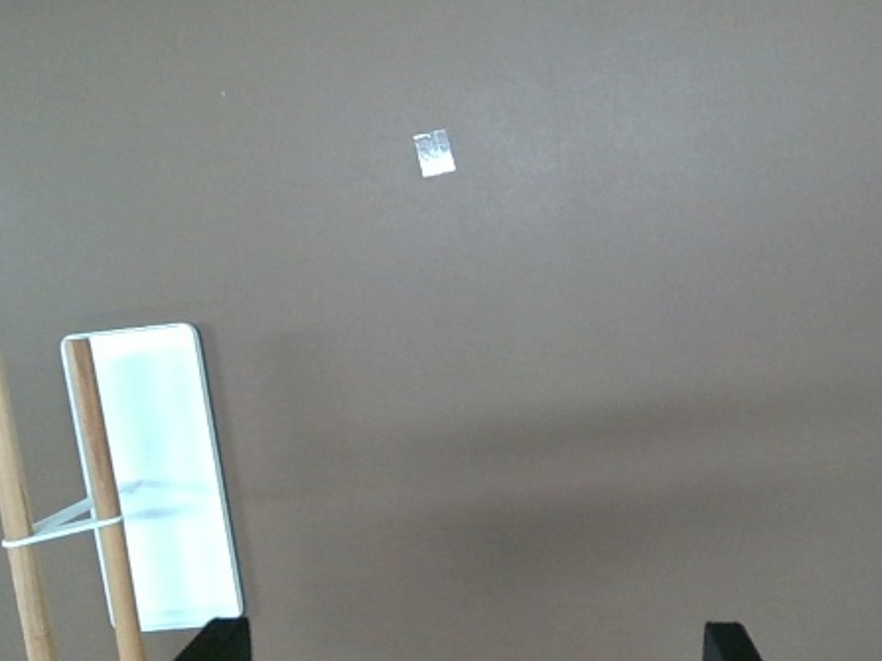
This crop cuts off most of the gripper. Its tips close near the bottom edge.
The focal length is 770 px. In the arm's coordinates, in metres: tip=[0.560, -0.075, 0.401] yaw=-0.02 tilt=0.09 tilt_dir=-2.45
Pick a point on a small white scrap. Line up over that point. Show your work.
Small white scrap: pixel (433, 146)
Where the gripper would land: (552, 351)
Gap right in the picture ≈ -0.084 m
Gap up in the picture ≈ 0.150 m
Picture right, in the arm's axes = (cos(yaw), sin(yaw)) = (cos(-0.02), sin(-0.02)) = (1.000, -0.020)
Picture up, in the arm's axes = (-sin(yaw), cos(yaw)) = (0.020, 1.000)
Move = gap right × picture right + gap up × picture up = -0.084 × (1.000, -0.020) + 0.150 × (0.020, 1.000) = (-0.081, 0.152) m
Target = tip + move = (0.560, -0.075) + (-0.081, 0.152) = (0.479, 0.077) m
Distance to move = √((-0.081)² + 0.152²) = 0.172 m
Lined up before the move (within 0.02 m)? 0.172 ≥ 0.02, so no
